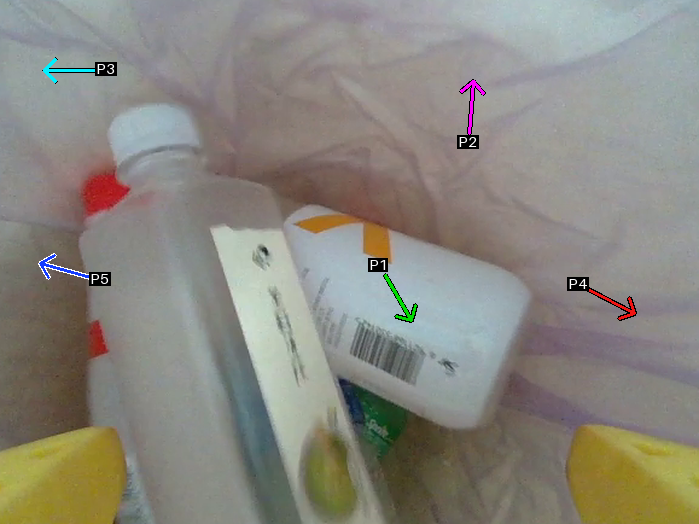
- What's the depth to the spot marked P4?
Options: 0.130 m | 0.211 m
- 0.130 m
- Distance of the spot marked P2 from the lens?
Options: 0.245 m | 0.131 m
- 0.131 m
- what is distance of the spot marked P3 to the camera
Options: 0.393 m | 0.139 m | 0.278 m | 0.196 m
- 0.139 m
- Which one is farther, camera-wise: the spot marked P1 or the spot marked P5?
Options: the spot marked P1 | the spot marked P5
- the spot marked P5
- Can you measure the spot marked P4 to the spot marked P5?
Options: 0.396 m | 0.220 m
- 0.220 m
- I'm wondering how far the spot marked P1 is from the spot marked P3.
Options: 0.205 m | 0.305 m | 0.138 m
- 0.138 m
